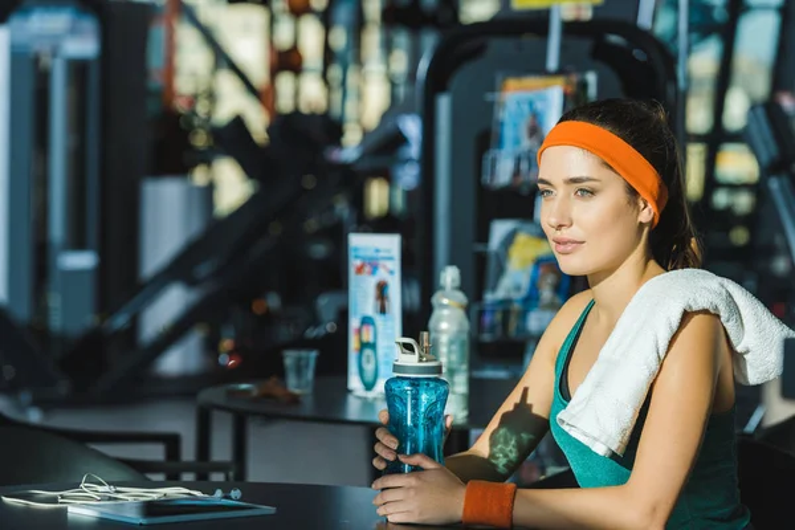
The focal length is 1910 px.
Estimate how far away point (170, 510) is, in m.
2.180
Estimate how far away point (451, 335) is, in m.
3.769
